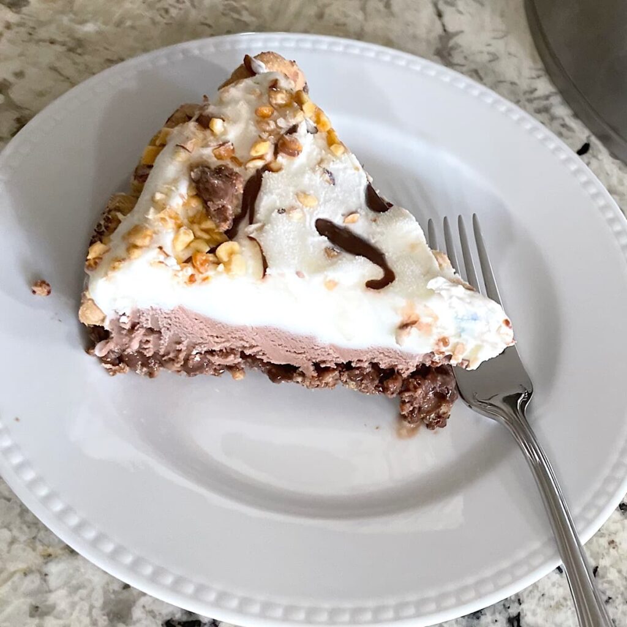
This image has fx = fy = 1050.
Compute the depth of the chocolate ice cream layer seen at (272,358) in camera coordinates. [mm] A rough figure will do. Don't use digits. three hundred thirty-eight millimetres
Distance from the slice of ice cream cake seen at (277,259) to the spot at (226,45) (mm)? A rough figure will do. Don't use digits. one hundred eight millimetres
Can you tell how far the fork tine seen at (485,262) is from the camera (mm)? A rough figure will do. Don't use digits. three hundred fifty-nine millimetres
